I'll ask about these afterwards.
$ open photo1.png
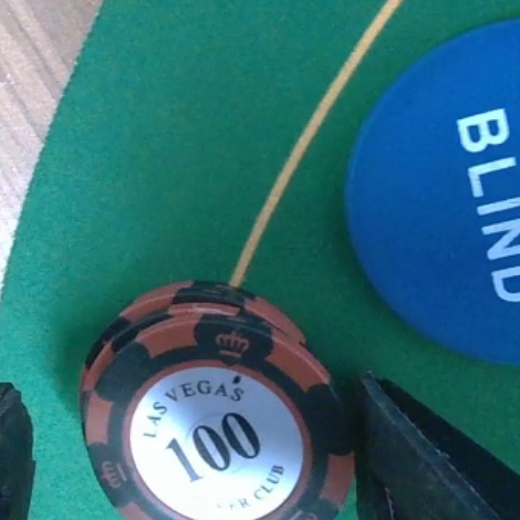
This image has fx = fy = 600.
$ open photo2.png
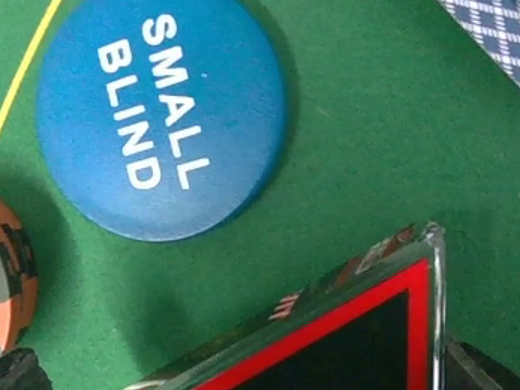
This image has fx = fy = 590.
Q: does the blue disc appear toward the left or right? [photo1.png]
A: right
